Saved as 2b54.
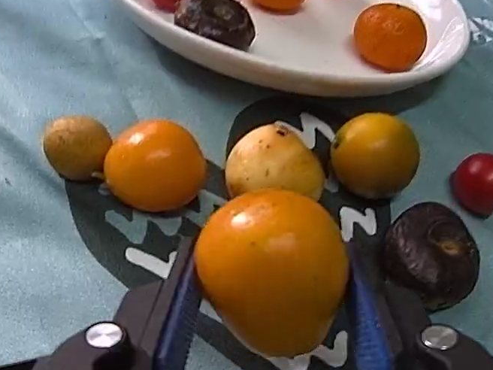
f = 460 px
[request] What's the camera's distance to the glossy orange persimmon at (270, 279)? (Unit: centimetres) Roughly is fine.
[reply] 10 centimetres.
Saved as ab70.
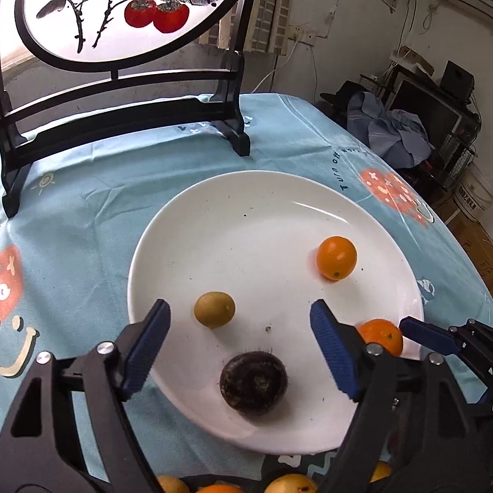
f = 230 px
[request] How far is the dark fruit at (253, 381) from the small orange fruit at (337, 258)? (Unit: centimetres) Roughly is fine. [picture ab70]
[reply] 12 centimetres.
